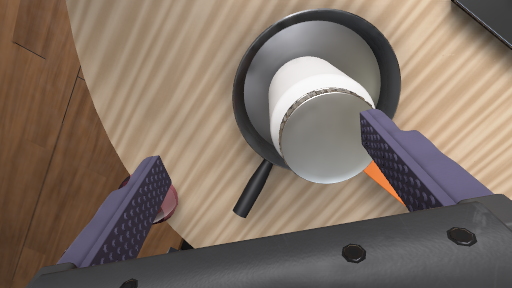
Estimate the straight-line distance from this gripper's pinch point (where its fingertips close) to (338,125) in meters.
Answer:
0.070

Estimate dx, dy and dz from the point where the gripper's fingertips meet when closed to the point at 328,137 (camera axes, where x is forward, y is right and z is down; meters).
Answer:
(0.043, 0.050, -0.008)

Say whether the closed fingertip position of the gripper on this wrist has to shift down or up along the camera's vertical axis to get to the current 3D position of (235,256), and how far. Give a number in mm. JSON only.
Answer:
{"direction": "down", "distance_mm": 23}

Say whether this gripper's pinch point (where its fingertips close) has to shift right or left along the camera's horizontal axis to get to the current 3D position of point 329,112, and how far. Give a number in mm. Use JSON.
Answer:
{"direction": "right", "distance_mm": 49}

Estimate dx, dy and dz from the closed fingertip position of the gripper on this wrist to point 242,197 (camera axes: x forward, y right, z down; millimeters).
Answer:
(215, -20, 69)

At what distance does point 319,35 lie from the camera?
1.069ft

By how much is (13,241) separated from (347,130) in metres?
2.002

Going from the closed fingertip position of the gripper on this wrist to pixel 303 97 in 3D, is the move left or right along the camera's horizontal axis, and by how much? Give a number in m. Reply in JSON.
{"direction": "right", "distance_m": 0.032}

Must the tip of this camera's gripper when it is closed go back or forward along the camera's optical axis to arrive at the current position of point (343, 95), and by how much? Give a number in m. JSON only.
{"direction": "forward", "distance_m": 0.030}

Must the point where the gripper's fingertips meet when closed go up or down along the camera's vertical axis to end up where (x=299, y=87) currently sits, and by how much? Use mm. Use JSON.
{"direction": "up", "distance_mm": 46}

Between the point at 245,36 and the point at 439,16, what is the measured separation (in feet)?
0.748

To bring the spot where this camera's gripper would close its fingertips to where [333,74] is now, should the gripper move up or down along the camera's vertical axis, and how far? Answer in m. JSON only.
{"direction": "up", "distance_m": 0.055}

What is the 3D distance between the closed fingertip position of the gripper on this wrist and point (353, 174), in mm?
93

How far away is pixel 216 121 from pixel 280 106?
0.184 meters

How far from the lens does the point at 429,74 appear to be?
13.61 inches

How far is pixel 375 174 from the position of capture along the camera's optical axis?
1.163 ft

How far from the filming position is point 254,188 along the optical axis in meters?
0.365

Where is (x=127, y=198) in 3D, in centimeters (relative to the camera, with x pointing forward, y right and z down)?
(12.1, -5.7, 2.4)

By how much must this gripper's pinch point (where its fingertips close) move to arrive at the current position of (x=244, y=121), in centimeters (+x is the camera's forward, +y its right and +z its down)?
(20.5, -1.7, -3.3)

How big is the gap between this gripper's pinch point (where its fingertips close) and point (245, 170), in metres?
0.263
